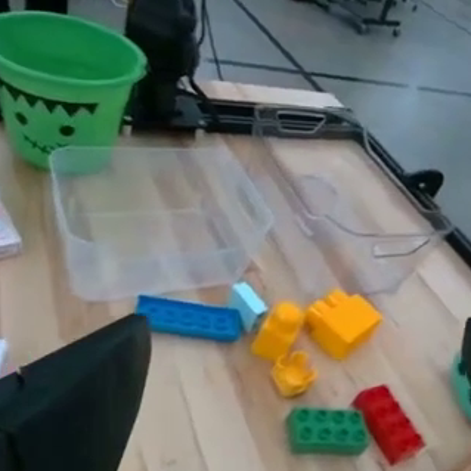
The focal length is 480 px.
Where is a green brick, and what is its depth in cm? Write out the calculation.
Pixel: (325, 430)
Endpoints: (288, 429), (366, 432)
Span in pixels = √((366 − 288)² + (432 − 429)²) = 78 px
Real span ≈ 6.7 cm
Depth = focal length × real span ÷ span in pixels = 480 × 6.7 ÷ 78 = 41.2 cm
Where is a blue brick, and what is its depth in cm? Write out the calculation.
Pixel: (183, 318)
Endpoints: (137, 311), (239, 327)
Span in pixels = √((239 − 137)² + (327 − 311)²) = 103 px
Real span ≈ 9.7 cm
Depth = focal length × real span ÷ span in pixels = 480 × 9.7 ÷ 103 = 45.2 cm
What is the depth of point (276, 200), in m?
0.663
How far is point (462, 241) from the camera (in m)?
0.698
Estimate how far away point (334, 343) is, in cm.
47.8
